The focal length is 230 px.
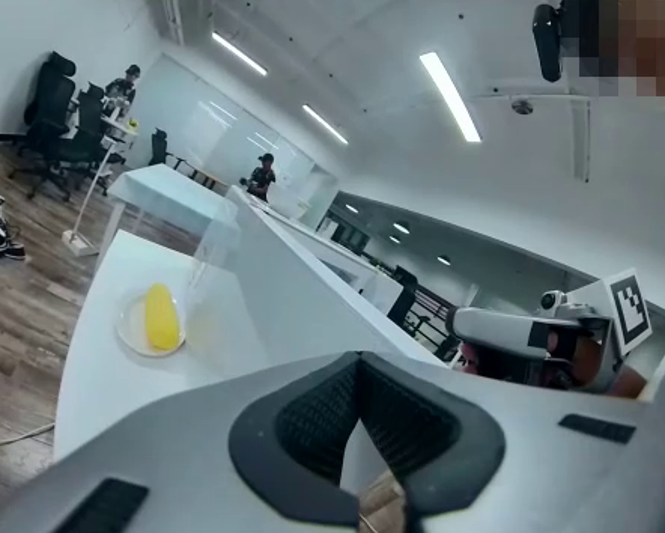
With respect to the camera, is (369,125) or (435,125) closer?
(435,125)

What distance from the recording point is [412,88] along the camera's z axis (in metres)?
2.89

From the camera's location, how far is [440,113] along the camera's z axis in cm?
295.5

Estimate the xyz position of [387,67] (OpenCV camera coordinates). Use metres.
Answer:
(0.810, -3.177, 2.761)

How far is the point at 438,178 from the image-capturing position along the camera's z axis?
369.3 cm

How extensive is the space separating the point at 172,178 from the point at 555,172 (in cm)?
452.4

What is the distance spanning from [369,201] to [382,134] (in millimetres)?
1606

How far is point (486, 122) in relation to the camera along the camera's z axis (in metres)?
2.48

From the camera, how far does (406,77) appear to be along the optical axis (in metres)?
2.74

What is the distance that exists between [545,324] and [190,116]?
5.79 metres

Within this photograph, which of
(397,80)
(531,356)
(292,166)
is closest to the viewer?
(531,356)

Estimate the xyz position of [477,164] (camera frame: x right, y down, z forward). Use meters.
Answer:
(2.428, -1.691, 3.123)

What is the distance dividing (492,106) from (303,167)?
439.3 cm

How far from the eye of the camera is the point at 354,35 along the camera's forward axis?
2.44 metres

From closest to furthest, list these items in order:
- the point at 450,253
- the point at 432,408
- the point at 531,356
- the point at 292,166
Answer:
the point at 432,408
the point at 531,356
the point at 450,253
the point at 292,166

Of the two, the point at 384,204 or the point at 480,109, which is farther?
the point at 384,204

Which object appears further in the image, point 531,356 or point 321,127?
point 321,127

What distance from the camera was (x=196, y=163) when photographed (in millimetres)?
4230

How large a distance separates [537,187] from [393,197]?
267.5cm

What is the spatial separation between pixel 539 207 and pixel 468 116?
177.5cm

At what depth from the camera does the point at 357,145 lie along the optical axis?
5.29 m

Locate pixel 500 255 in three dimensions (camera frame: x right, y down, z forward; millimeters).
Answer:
(3374, -170, 3872)

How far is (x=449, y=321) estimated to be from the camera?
165mm
